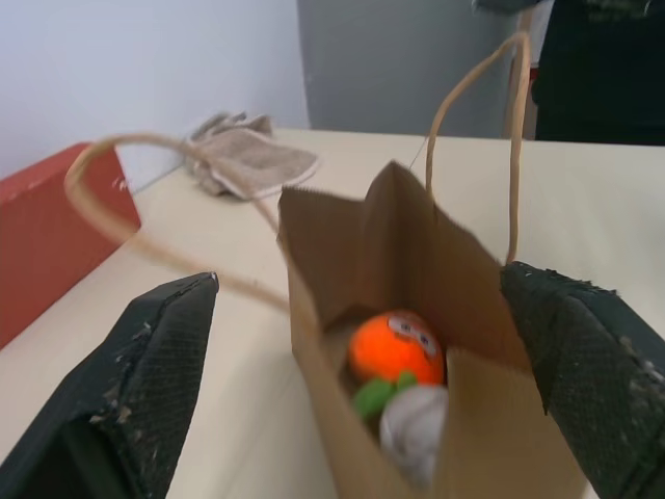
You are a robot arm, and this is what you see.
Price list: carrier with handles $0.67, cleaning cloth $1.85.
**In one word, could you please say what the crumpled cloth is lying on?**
Table

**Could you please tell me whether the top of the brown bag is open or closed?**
The top of the brown bag is open.

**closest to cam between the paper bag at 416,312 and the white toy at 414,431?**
The white toy.

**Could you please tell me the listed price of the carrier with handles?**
$0.67

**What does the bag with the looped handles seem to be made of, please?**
It seems to be made of brown paper.

